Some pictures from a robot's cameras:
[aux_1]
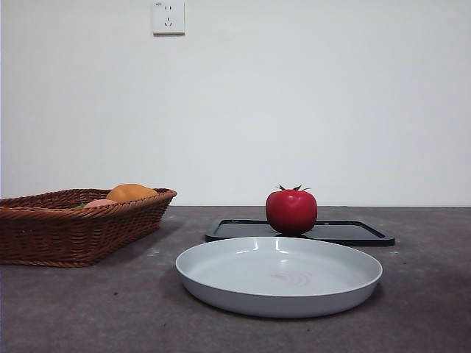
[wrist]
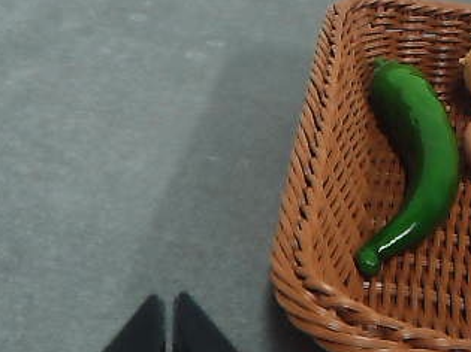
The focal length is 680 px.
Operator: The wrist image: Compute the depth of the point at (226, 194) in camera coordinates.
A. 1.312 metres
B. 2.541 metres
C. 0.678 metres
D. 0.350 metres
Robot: D
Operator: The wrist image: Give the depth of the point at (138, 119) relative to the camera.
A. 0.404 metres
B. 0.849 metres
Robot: A
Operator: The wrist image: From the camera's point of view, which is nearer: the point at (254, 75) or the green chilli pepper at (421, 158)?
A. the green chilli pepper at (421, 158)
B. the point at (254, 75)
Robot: A
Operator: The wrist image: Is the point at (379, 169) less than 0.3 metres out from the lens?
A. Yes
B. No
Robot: B
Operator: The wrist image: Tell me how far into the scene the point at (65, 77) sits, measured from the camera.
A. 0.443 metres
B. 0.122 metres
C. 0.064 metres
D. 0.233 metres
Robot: A
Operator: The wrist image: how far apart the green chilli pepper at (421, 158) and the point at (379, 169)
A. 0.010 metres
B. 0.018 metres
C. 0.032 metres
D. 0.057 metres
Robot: C
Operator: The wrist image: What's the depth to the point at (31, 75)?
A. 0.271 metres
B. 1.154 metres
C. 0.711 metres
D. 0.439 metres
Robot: D
